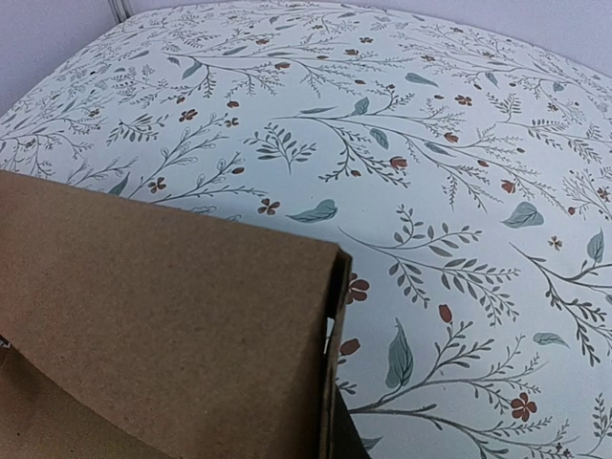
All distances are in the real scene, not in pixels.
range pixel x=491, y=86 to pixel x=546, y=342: 9.5 in
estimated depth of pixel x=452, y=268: 6.2 in
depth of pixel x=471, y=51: 12.1 in
